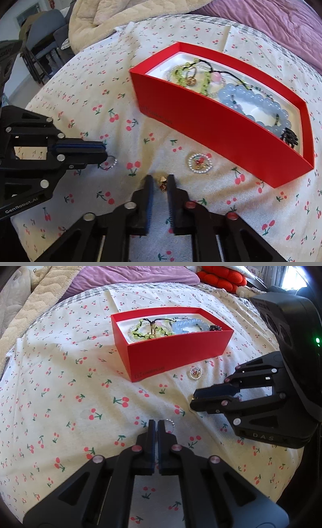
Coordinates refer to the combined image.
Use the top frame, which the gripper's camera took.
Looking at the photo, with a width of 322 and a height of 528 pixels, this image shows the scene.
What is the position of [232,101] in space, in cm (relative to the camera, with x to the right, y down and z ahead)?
(6.3, -2.8, 10.9)

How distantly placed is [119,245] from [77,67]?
420mm

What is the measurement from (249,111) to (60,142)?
6.69 inches

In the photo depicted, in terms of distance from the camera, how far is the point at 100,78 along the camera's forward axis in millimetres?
213

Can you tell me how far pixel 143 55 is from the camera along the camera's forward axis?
0.695 feet

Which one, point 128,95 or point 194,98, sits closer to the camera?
point 194,98

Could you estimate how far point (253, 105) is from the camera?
0.109 metres

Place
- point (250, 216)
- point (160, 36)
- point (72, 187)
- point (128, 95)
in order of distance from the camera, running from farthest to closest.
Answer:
point (160, 36), point (128, 95), point (72, 187), point (250, 216)

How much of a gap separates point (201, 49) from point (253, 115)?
0.327ft

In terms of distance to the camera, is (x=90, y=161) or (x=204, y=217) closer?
(x=204, y=217)

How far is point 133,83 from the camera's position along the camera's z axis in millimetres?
125

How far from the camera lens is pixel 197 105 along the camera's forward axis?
0.314 ft

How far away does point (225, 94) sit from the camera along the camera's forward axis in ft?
0.367

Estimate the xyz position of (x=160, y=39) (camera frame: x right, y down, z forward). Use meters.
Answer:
(0.000, -0.218, 0.270)

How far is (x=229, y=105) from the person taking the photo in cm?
10.5

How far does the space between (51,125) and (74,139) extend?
35 millimetres

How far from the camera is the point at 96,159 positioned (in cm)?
11.7
